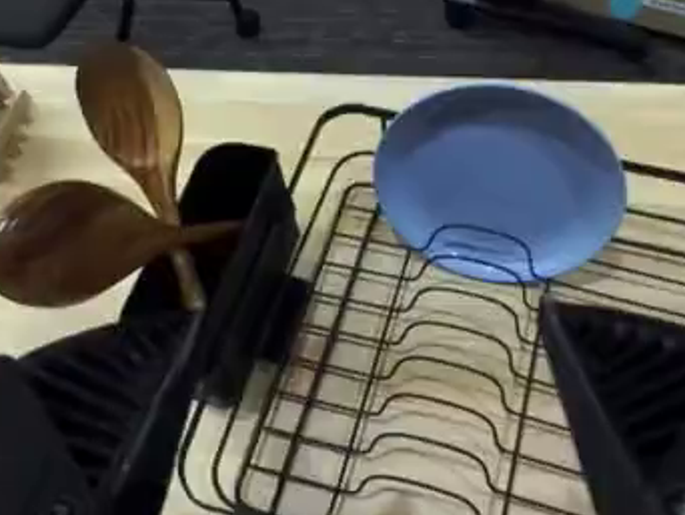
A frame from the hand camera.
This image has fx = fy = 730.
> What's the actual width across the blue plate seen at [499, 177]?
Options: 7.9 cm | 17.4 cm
17.4 cm
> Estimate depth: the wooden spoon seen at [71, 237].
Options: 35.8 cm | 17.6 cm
35.8 cm
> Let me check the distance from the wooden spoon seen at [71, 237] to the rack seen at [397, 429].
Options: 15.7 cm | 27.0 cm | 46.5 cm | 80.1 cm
27.0 cm
